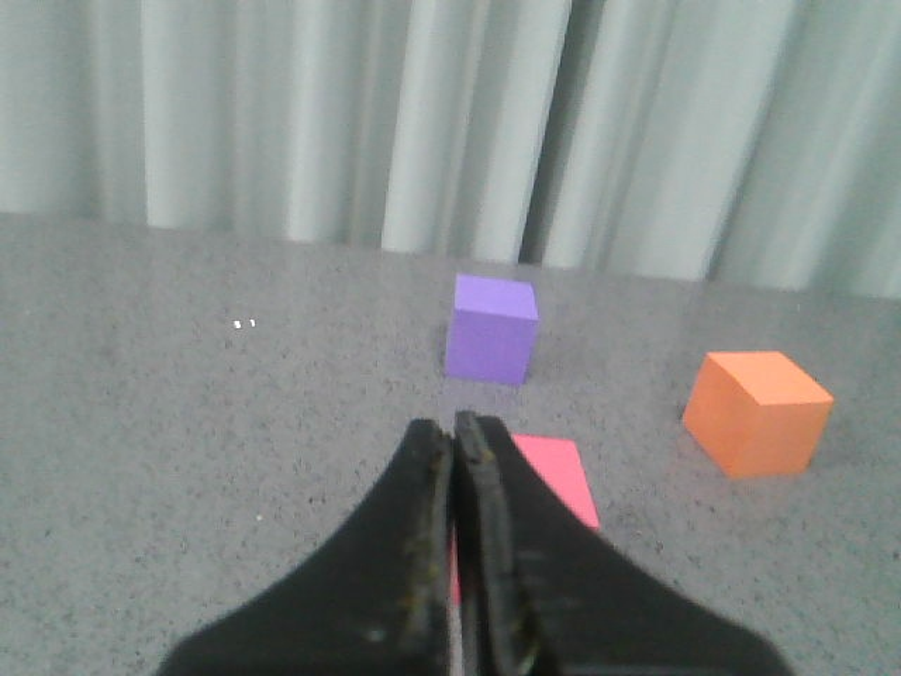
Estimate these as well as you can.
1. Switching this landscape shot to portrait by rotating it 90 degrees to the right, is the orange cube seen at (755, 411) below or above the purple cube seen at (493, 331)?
below
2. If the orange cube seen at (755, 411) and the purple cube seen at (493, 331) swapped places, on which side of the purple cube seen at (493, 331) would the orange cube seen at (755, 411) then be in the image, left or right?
left
